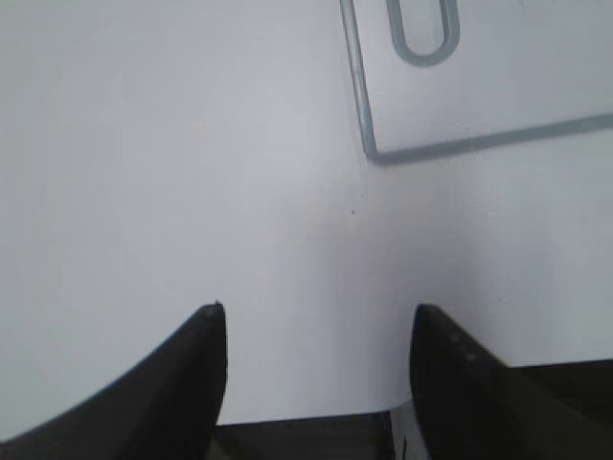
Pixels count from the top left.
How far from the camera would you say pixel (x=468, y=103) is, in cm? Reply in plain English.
28.8 centimetres, roughly.
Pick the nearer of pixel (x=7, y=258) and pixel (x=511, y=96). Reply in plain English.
Pixel (x=511, y=96) is closer.
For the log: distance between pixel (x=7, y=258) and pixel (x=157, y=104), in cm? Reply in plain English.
About 15.4 centimetres.
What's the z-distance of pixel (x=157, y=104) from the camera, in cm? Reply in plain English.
About 31.0 centimetres from the camera.
